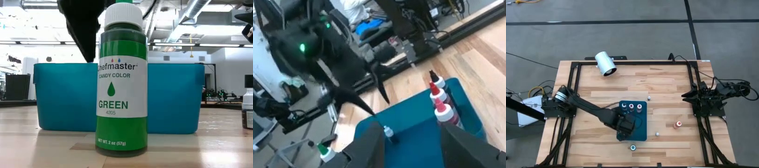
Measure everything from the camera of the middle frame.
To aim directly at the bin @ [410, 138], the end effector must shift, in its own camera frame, down.
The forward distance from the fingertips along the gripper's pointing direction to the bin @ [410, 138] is 347 mm.
